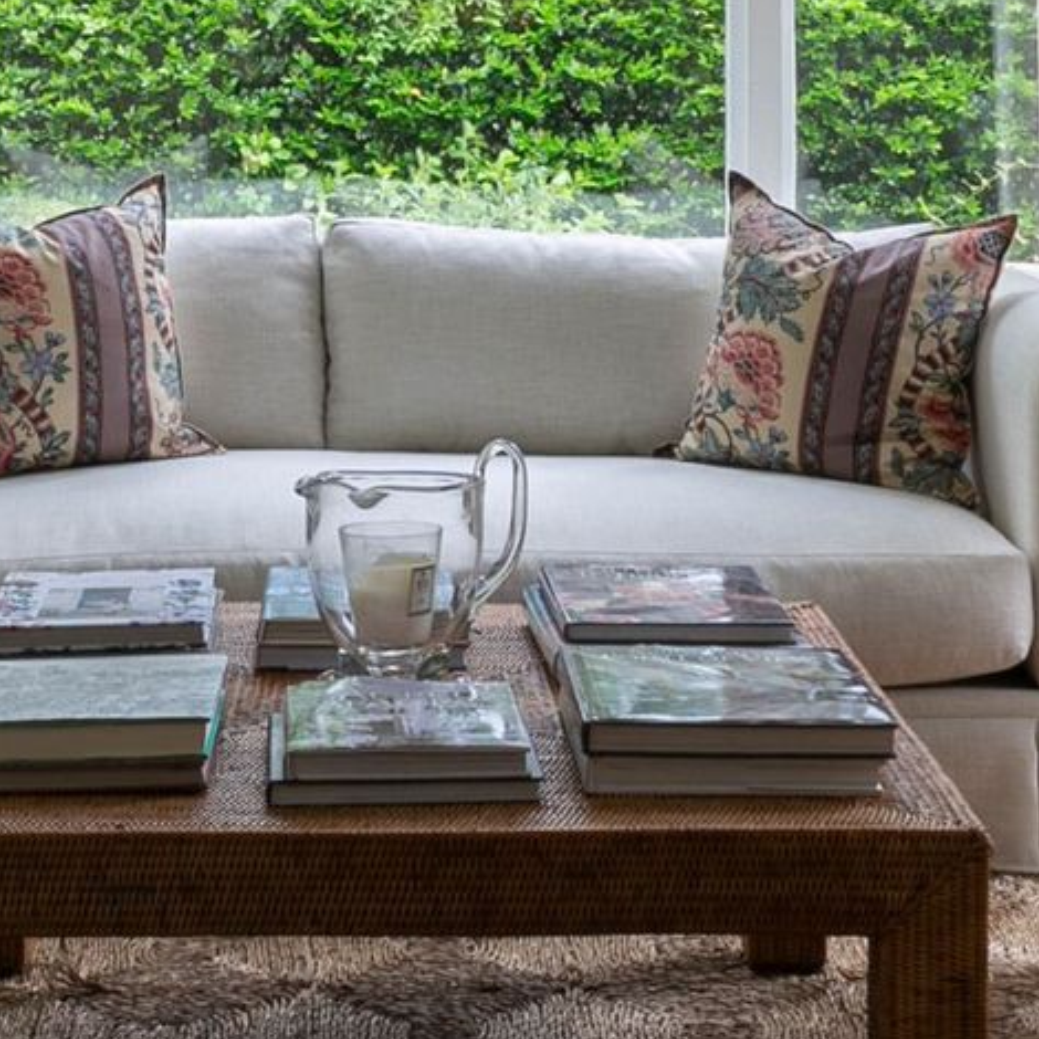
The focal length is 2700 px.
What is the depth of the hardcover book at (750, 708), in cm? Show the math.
Endpoints: (565, 704), (890, 706)
Real size ≈ 26.7 cm
Apparent size = √((890 − 565)² + (706 − 704)²) = 325 px
Depth = focal length × real size / apparent size = 2700 × 26.7 / 325 = 221.8 cm
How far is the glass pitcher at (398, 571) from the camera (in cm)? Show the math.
Endpoints: (414, 466), (414, 677)
Real size ≈ 18.4 cm
Apparent size = 677 − 466 = 211 px
Depth = focal length × real size / apparent size = 2700 × 18.4 / 211 = 235.5 cm
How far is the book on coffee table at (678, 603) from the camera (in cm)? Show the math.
Endpoints: (531, 606), (783, 604)
Real size ≈ 25.0 cm
Apparent size = √((783 − 531)² + (606 − 604)²) = 252 px
Depth = focal length × real size / apparent size = 2700 × 25.0 / 252 = 267.9 cm
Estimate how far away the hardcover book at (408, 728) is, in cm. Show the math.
Endpoints: (280, 728), (529, 729)
Real size ≈ 20.1 cm
Apparent size = √((529 − 280)² + (729 − 728)²) = 249 px
Depth = focal length × real size / apparent size = 2700 × 20.1 / 249 = 218.0 cm
